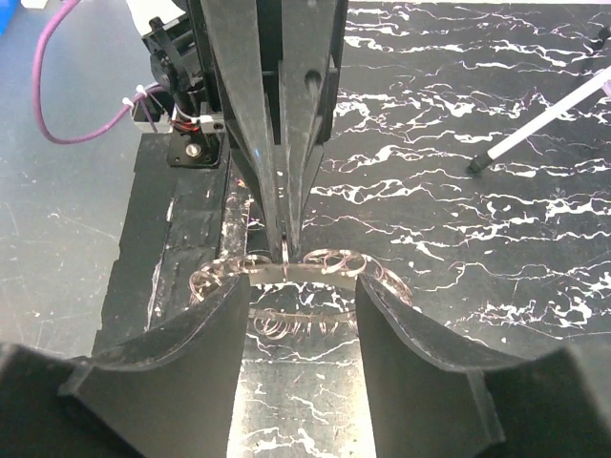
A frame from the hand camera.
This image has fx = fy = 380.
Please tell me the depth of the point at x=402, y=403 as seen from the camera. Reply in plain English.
I'd estimate 7.9 centimetres.
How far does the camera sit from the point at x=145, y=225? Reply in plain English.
Roughly 46.0 centimetres from the viewpoint.
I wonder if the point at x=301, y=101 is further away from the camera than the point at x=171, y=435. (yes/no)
yes
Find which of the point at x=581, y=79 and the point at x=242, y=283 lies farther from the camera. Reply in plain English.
The more distant is the point at x=581, y=79.
